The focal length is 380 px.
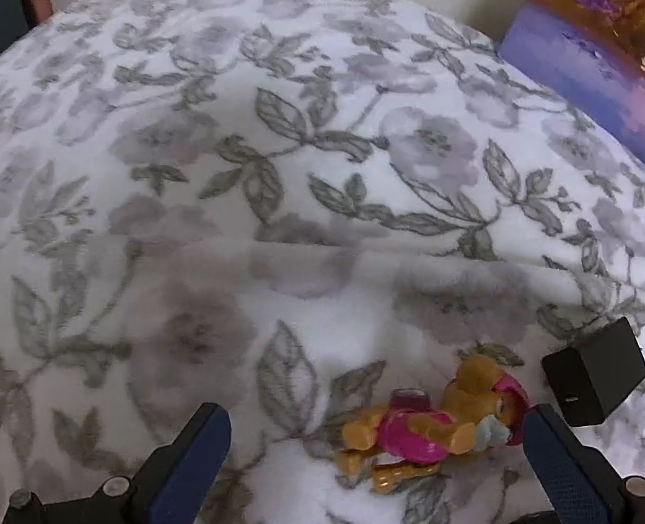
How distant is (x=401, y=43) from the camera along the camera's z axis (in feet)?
0.924

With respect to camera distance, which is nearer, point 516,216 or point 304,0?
point 516,216

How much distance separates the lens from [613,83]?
0.765ft

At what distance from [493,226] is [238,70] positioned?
20.7 cm

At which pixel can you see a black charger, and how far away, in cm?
[595,368], 13.8 cm

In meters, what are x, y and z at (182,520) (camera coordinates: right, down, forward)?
(-0.038, 0.062, 0.074)

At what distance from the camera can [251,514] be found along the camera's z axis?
0.437ft

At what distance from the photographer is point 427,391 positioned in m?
0.161

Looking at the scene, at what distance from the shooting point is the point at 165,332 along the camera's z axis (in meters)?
0.166

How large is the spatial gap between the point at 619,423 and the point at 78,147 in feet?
1.262

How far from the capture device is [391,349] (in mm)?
169

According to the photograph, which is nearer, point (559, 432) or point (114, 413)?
point (559, 432)

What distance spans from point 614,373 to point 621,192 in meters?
0.173

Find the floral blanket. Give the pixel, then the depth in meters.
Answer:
(189, 186), 0.203 meters

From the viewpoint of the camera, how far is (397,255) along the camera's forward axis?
174mm

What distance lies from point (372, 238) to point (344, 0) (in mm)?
276

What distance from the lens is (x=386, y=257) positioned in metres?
0.173

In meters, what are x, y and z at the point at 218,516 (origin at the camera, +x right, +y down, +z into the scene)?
(-0.048, 0.106, 0.131)

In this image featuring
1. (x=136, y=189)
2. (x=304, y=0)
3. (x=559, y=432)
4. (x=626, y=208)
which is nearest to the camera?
(x=559, y=432)
